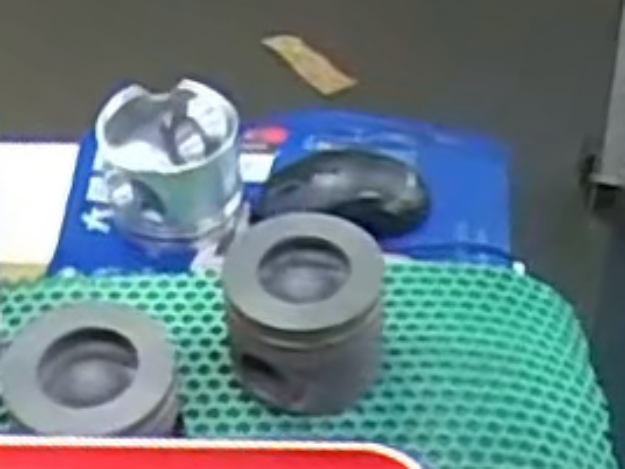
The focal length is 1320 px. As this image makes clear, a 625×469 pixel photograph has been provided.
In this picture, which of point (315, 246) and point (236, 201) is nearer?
point (315, 246)

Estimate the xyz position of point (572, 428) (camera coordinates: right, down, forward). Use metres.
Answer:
(0.154, 0.115, 0.782)

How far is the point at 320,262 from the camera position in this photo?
0.755 m

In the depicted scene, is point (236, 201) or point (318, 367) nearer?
point (318, 367)

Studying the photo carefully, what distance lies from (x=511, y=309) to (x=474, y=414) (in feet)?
0.327

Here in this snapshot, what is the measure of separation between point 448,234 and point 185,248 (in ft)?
0.578

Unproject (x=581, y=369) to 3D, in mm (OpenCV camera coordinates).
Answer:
(170, 85, 831)

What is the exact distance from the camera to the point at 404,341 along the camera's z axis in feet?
2.629

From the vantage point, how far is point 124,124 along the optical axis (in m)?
0.870

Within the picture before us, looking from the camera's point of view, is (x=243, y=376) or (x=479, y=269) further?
(x=479, y=269)

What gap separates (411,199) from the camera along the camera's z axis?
0.900 meters

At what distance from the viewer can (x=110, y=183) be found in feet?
2.836

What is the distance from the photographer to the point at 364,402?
2.506 ft

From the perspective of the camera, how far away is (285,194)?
88.9 centimetres

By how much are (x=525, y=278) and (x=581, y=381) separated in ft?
0.264

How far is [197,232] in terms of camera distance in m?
0.878

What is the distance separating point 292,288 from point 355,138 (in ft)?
0.802

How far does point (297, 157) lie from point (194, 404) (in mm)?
241

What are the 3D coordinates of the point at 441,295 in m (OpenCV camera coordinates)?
(0.082, 0.039, 0.837)

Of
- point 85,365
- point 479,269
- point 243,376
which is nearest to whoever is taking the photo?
point 85,365

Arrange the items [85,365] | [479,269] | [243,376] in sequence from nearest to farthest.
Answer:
1. [85,365]
2. [243,376]
3. [479,269]

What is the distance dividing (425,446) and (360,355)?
6.4cm

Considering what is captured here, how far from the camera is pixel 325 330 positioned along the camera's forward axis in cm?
71.3
